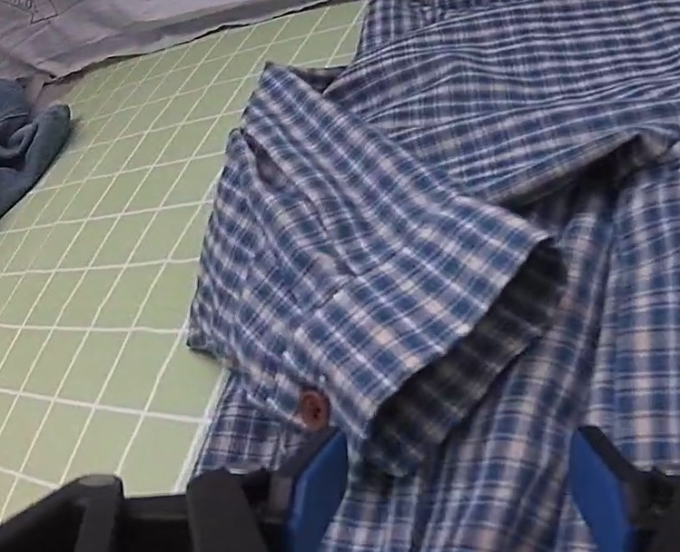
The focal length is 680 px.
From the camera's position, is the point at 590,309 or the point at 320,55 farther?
the point at 320,55

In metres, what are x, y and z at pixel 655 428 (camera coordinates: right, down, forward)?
(0.081, 0.041, 0.160)

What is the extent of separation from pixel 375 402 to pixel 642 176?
4.73 inches

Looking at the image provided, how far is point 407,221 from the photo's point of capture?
220 mm

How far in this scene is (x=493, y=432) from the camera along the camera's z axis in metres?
0.18

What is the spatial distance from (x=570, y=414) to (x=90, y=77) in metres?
0.68

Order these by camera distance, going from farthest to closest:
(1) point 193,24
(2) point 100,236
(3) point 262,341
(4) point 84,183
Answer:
(1) point 193,24 → (4) point 84,183 → (2) point 100,236 → (3) point 262,341

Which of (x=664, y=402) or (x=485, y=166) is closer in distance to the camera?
(x=664, y=402)

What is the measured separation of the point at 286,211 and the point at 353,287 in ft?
0.17

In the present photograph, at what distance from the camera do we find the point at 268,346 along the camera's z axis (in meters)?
0.22

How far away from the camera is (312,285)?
22.0 centimetres

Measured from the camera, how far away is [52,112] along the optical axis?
56.5 centimetres

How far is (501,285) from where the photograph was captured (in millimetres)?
178

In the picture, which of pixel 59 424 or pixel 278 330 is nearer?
pixel 278 330

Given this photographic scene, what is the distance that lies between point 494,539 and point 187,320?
0.708 feet

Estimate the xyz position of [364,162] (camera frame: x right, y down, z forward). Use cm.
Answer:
(0.9, -4.3, 25.3)

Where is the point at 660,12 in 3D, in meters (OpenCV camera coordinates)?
(0.161, -0.138, 0.302)

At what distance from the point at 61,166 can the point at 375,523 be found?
47.7 centimetres

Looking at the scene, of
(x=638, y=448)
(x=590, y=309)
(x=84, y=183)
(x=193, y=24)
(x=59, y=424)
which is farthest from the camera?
(x=193, y=24)

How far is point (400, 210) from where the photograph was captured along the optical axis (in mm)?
227

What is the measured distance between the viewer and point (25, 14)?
2.329 ft

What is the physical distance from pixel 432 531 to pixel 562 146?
14.4cm

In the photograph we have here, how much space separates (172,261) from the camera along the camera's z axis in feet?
1.23
